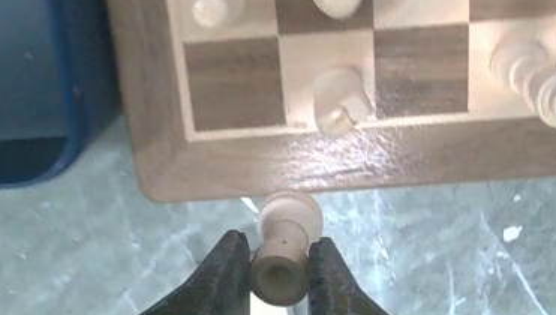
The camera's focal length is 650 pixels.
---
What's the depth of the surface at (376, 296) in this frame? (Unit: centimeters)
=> 26.7 cm
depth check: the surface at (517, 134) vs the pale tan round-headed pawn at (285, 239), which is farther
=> the surface at (517, 134)
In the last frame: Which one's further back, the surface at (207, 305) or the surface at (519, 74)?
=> the surface at (519, 74)
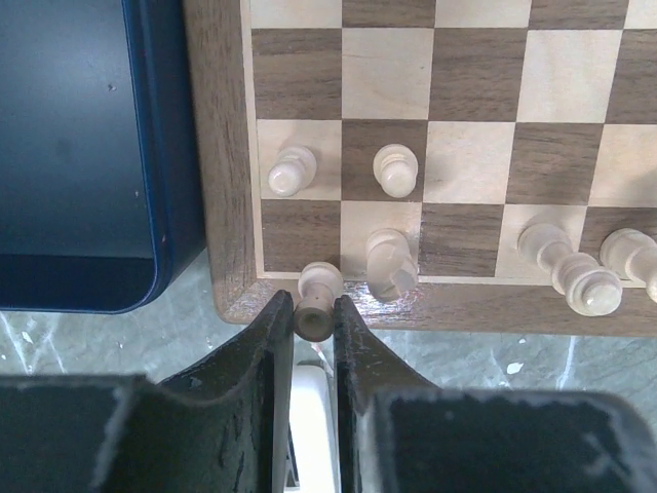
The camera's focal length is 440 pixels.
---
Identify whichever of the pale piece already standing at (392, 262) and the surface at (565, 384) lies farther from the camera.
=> the surface at (565, 384)
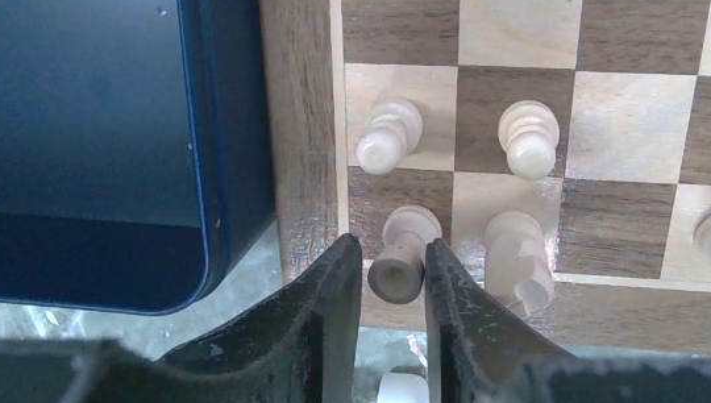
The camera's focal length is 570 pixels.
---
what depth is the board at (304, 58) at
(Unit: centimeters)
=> 15.6 cm
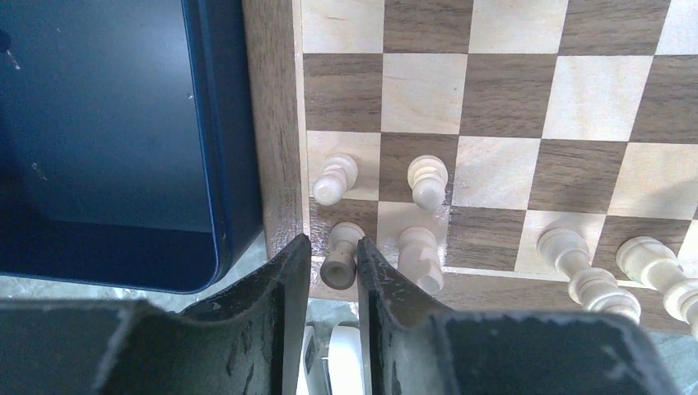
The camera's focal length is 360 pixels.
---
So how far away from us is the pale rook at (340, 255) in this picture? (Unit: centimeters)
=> 14.4 cm
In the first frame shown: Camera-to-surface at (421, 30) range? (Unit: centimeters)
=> 20.6 cm
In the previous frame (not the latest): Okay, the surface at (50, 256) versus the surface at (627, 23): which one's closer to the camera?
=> the surface at (627, 23)
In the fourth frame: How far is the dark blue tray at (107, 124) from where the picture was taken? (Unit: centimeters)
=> 18.6 cm
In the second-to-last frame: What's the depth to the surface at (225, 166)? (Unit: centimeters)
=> 14.4 cm
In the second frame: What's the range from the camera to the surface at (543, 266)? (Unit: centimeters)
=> 15.4 cm
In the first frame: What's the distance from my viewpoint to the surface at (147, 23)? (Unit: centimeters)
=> 20.9 cm
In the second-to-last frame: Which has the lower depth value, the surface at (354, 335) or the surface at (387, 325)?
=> the surface at (354, 335)
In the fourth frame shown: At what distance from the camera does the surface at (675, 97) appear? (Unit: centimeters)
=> 12.3 cm
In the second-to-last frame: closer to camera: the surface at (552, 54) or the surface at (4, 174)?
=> the surface at (552, 54)
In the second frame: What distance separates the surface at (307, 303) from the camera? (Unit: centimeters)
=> 14.1 cm
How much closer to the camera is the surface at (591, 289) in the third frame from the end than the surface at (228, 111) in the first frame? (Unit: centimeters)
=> 9.4 cm
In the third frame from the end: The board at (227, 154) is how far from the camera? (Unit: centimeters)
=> 16.5 cm
